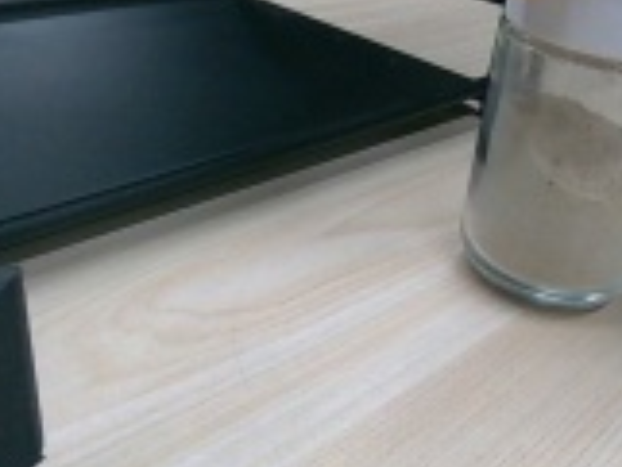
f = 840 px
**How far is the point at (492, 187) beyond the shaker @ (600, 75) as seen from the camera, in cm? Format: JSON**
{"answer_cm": 3.5}

